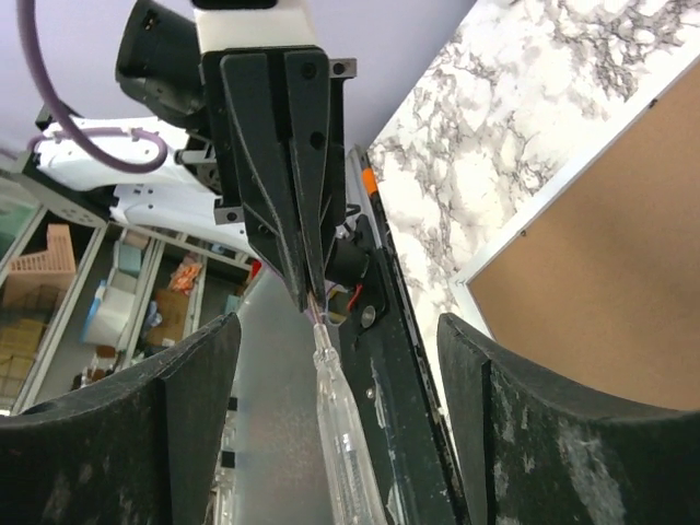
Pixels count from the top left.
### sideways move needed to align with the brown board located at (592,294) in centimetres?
17.9 to the right

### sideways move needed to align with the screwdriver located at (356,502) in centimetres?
0.6 to the right

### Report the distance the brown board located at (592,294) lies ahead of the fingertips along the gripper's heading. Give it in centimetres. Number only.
10.0

